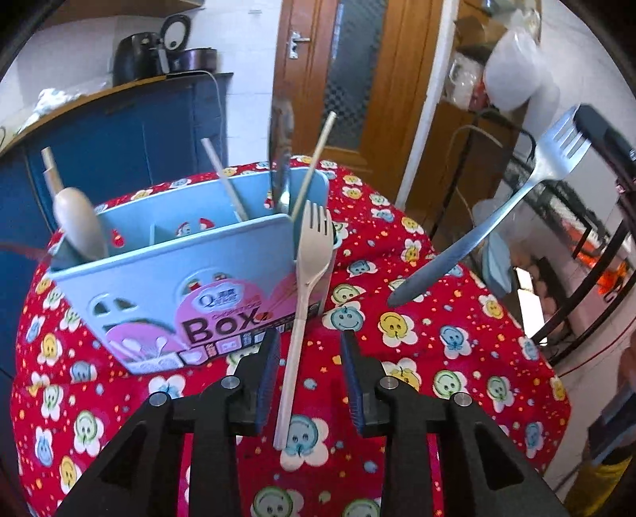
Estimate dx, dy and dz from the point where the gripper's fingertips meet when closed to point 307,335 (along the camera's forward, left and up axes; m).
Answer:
(0.064, 0.004, -0.016)

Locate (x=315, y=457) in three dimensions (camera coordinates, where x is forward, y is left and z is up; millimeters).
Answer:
(125, -2, -119)

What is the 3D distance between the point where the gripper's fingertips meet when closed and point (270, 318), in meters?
0.054

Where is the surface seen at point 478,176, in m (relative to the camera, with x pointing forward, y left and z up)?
(0.636, -0.552, 0.319)

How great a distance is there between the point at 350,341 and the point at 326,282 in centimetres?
8.8

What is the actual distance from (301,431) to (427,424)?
0.105 meters

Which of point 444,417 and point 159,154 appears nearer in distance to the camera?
point 444,417

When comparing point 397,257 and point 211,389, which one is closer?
point 211,389

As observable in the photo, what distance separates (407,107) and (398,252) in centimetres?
130.2

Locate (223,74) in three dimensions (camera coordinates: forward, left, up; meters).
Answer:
(0.974, 0.502, 1.112)

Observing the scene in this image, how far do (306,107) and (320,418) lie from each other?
4.815ft

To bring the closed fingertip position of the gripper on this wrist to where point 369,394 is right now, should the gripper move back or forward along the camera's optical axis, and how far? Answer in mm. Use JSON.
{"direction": "back", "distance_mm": 57}

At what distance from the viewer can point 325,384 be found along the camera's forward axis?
6.41 inches

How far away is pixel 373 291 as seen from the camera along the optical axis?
9.15 inches

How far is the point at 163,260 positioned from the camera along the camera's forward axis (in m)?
0.102

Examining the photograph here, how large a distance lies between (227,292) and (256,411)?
0.082 metres

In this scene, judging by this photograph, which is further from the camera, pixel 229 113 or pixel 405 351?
pixel 229 113

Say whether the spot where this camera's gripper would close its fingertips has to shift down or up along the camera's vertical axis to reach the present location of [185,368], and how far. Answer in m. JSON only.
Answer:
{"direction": "down", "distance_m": 0.038}

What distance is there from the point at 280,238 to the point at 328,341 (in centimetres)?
9.9

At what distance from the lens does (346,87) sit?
1.076 metres

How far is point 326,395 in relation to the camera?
0.157m

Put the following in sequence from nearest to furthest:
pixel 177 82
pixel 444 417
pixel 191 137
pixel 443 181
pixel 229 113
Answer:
pixel 444 417, pixel 177 82, pixel 191 137, pixel 443 181, pixel 229 113

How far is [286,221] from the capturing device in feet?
0.411

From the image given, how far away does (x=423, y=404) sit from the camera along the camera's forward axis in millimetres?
67

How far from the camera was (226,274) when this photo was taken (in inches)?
5.02

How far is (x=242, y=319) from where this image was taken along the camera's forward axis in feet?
0.521

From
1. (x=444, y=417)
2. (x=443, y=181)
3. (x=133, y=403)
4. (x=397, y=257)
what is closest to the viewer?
(x=444, y=417)
